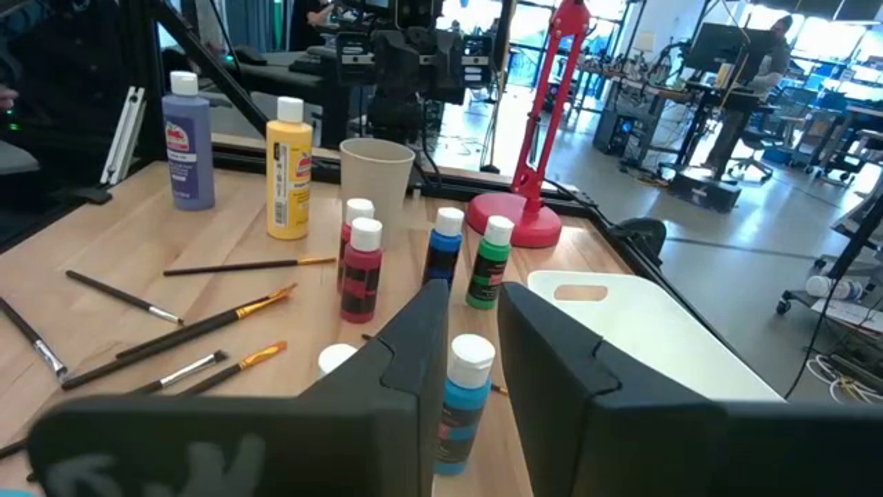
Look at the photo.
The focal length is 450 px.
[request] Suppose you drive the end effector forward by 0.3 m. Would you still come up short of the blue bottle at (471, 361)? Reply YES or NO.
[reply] NO
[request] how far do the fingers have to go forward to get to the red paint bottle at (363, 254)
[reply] About 27.3 cm.
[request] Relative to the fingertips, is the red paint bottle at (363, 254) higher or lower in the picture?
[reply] The red paint bottle at (363, 254) is higher in the picture.
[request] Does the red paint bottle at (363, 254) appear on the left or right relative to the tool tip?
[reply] Left.
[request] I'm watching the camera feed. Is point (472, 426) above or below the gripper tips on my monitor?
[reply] Point (472, 426) appears below the gripper tips in the 2D image.
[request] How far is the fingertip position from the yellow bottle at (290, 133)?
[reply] I estimate 43.2 cm.
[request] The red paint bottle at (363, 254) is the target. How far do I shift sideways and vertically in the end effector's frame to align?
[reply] The gripper should go 7.6 cm left and 8.6 cm down.
